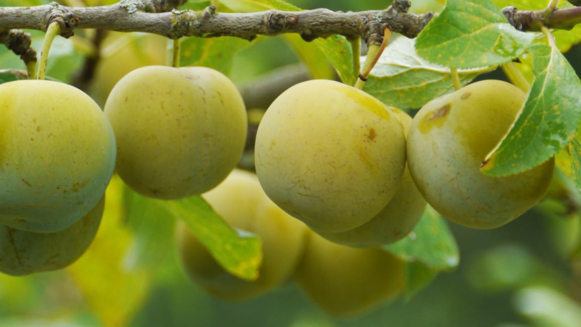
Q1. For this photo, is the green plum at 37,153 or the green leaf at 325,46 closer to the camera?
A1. the green plum

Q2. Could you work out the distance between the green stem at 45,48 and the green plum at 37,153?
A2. 3.3 cm

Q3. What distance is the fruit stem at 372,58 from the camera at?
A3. 26.7 cm

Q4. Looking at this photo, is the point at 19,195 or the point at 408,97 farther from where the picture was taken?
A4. the point at 408,97

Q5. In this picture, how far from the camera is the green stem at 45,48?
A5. 26.3 cm

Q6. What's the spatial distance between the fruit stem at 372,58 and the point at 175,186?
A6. 6.7 cm

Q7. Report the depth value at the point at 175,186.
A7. 28.2 cm

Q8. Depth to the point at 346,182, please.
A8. 25.3 cm

